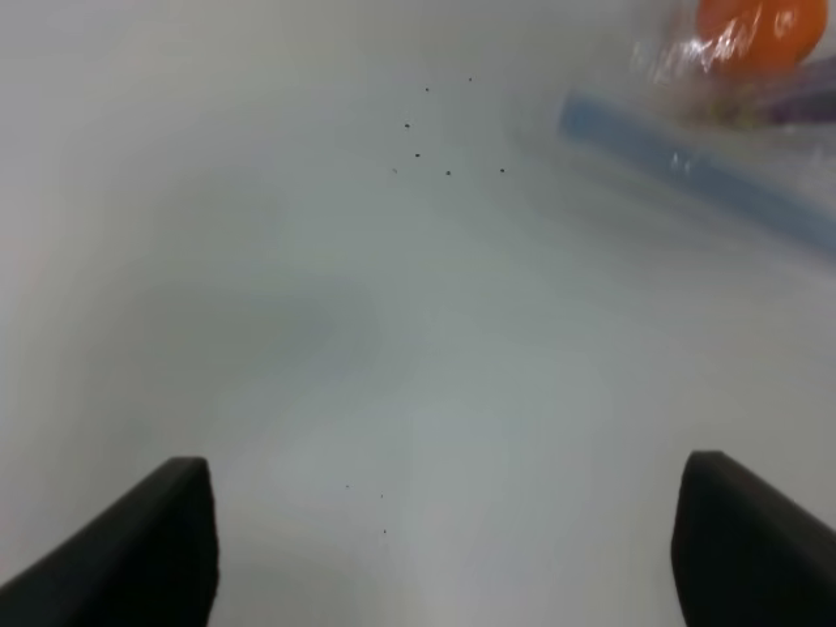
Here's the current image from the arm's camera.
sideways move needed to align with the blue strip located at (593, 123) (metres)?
Should be 0.083 m right.
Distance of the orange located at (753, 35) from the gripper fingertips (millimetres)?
roughly 331 mm
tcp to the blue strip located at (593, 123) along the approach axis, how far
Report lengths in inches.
12.0 in.
